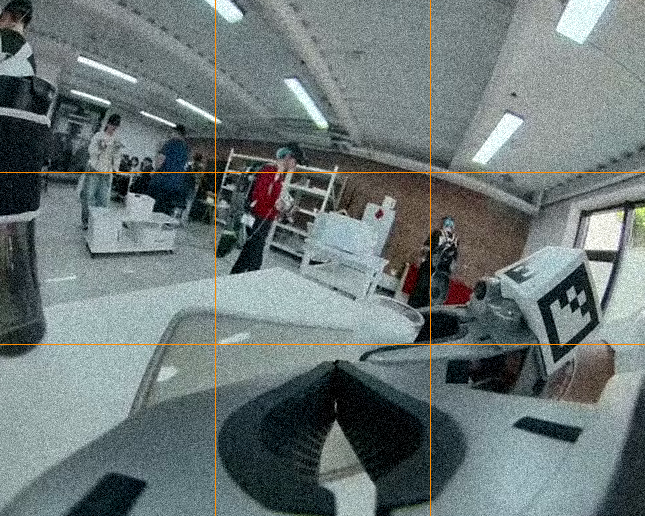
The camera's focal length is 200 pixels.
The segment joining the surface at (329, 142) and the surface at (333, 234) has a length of 3.2m.
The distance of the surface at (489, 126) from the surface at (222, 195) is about 5.4m.
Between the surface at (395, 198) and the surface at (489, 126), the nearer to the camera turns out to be the surface at (489, 126).
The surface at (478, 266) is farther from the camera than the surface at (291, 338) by 2.9m.
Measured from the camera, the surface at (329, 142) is 3.9m away.
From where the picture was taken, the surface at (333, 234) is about 1.6m away.
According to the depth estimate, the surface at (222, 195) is 4.7m from the camera.
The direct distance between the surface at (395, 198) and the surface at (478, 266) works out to 2.1m.
